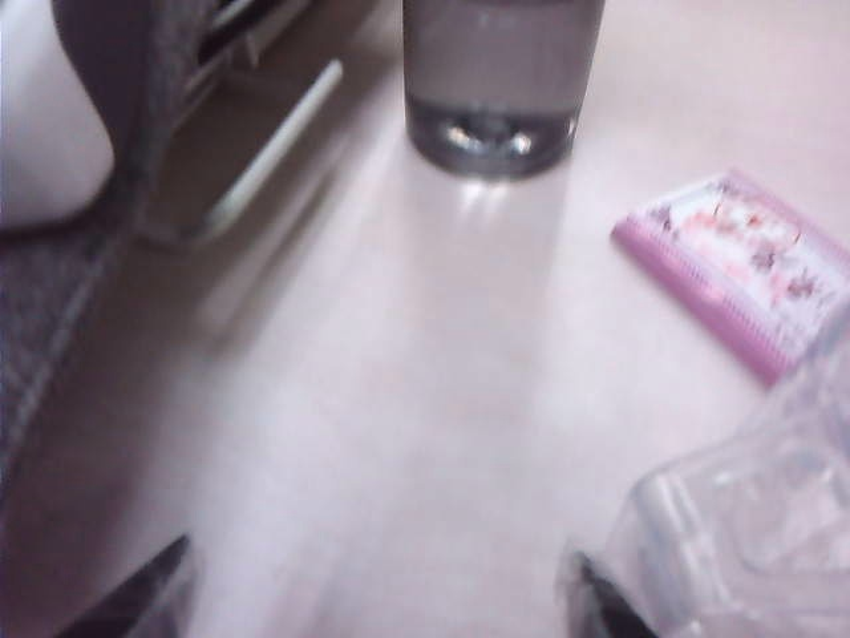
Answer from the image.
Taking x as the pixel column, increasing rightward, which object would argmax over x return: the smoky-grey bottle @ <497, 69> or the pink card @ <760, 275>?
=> the pink card
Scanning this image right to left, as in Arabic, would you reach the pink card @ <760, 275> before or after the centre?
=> before
